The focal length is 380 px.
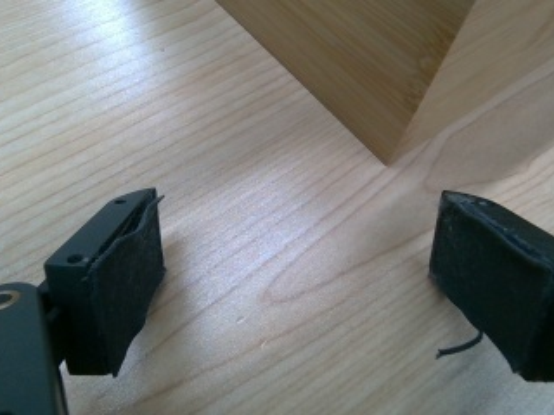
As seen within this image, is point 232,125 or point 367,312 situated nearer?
point 367,312

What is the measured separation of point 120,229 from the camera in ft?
0.241

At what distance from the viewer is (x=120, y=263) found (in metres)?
0.069

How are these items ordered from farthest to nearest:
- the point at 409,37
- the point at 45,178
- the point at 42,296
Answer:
the point at 45,178 → the point at 409,37 → the point at 42,296

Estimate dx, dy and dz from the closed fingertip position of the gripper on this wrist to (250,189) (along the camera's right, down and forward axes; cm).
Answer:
(-1.3, -1.2, 0.2)

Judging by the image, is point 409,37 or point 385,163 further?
point 385,163

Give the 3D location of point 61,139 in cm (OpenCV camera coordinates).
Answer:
(-7.2, -2.3, 12.1)

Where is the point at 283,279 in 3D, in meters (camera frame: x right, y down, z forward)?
(0.001, 0.020, 0.103)

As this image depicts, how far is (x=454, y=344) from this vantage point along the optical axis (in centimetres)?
9.7

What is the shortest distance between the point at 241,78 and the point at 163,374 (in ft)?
0.330

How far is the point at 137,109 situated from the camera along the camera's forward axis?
0.419 ft

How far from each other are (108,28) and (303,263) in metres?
0.123

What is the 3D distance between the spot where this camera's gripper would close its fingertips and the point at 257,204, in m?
0.013

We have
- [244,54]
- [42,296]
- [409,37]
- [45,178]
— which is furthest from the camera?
[244,54]

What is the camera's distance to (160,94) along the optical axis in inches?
5.17

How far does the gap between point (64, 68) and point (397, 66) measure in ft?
0.387

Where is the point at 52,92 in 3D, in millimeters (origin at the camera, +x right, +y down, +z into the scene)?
(-81, -42, 130)

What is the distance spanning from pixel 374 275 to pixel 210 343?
0.156ft

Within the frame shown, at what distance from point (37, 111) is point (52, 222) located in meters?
0.046

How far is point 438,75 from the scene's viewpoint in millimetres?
89

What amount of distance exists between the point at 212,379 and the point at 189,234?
4.0 centimetres

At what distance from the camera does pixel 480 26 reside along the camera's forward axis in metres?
0.082

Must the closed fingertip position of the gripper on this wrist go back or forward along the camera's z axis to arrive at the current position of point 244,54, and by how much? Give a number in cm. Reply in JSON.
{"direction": "forward", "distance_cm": 2.9}

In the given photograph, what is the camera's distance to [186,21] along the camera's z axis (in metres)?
0.149

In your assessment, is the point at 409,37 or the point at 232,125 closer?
the point at 409,37

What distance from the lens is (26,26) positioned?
145mm

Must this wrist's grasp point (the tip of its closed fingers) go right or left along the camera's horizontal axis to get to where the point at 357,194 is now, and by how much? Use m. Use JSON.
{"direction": "right", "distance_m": 0.020}
